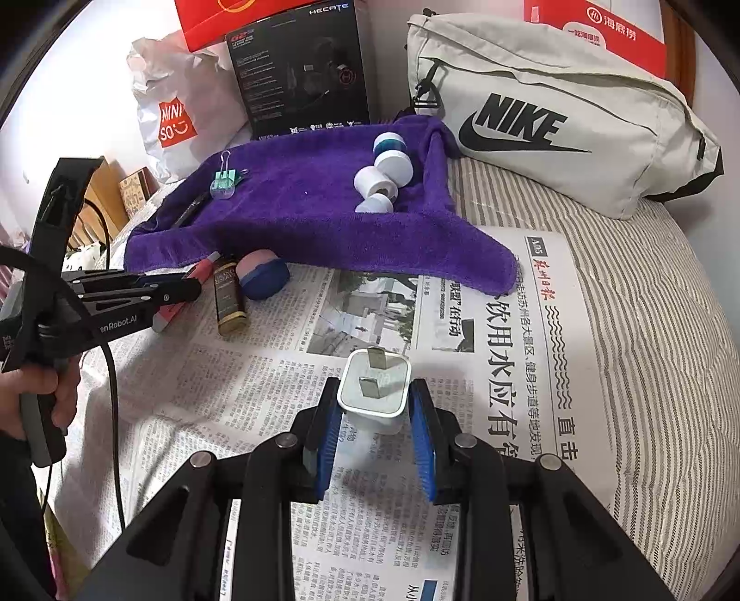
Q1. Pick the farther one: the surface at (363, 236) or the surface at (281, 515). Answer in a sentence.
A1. The more distant is the surface at (363, 236).

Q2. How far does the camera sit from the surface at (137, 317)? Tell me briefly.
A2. Somewhere near 12.5 cm.

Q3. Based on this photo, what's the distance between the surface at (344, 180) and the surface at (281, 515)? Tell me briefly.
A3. About 28.9 cm.

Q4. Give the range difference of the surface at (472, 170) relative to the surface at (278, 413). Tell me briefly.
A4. Roughly 13.4 cm farther from the camera.

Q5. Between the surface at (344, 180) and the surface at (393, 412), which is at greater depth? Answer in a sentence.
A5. The surface at (344, 180) is further away.

